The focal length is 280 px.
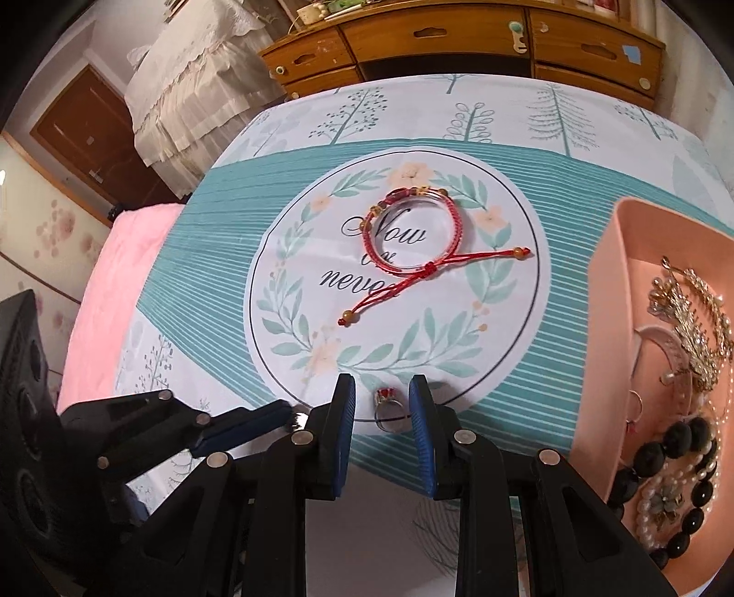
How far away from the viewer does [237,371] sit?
0.569 feet

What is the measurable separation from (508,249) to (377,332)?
0.09 metres

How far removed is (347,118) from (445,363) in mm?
269

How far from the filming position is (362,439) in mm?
131

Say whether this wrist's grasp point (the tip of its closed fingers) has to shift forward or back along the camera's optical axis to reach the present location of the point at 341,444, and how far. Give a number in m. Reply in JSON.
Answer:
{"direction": "back", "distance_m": 0.048}

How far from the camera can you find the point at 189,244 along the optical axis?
0.27 m

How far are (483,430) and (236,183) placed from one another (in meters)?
0.34

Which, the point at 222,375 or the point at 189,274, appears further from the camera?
the point at 189,274

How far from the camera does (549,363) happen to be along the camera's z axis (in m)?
0.11

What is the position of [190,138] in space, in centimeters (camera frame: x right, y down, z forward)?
(-95.5, -89.8, 96.8)

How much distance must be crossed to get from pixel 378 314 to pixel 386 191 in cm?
9.3

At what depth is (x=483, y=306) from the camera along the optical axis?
135 mm

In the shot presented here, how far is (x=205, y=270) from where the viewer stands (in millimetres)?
230

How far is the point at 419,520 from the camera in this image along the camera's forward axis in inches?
4.22

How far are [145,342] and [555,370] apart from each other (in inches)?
14.67

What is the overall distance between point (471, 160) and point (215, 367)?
0.24 m

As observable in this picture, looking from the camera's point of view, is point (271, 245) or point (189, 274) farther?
point (189, 274)

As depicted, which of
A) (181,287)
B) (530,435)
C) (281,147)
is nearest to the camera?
(530,435)

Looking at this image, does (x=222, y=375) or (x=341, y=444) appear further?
(x=222, y=375)

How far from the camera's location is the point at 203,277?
0.23 metres

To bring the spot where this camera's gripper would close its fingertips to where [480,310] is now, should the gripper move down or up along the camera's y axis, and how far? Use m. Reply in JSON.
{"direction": "up", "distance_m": 0.039}

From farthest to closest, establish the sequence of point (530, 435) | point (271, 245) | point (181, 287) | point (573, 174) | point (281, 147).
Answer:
point (281, 147)
point (181, 287)
point (271, 245)
point (573, 174)
point (530, 435)

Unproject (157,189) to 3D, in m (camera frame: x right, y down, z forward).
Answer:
(-2.042, -1.167, 1.794)

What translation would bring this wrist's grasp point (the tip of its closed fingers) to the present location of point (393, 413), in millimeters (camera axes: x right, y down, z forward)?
(6, 11, 2)

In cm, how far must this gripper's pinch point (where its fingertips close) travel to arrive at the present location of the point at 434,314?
4.8

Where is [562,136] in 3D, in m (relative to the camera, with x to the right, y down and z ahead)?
(0.147, -0.143, 0.154)

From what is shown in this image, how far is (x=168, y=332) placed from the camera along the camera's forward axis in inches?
8.78
